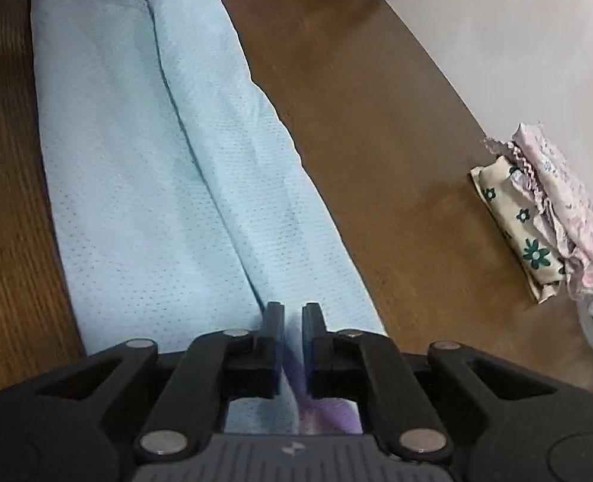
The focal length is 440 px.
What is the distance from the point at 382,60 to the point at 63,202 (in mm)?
427

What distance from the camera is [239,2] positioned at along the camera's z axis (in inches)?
13.06

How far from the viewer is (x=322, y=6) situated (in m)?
0.451

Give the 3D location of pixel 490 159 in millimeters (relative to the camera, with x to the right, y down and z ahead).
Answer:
(271, -109, 565)

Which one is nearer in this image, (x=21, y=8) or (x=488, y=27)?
(x=21, y=8)

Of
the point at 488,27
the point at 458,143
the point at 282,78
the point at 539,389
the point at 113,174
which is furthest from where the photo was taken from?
the point at 488,27

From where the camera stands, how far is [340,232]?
0.264 meters

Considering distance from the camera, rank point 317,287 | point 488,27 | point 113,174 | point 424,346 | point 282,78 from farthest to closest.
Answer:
point 488,27 → point 282,78 → point 424,346 → point 317,287 → point 113,174

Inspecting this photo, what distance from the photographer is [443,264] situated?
32.9 centimetres

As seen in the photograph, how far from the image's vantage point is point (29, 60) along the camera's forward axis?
0.172 m

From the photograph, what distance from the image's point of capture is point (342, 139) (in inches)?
12.64

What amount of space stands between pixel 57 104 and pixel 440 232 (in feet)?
0.971

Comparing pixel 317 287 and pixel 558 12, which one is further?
pixel 558 12

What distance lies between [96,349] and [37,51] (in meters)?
0.141

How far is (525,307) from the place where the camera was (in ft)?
1.322

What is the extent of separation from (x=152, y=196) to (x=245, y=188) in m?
0.053

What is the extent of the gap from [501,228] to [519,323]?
119mm

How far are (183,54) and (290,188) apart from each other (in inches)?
3.86

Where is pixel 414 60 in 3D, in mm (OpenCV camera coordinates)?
(168, -251, 570)

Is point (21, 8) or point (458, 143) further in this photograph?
point (458, 143)

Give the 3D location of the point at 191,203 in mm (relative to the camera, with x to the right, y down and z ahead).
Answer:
(-47, -16, 192)

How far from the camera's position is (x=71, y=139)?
0.163 meters

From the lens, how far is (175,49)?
22.4 cm
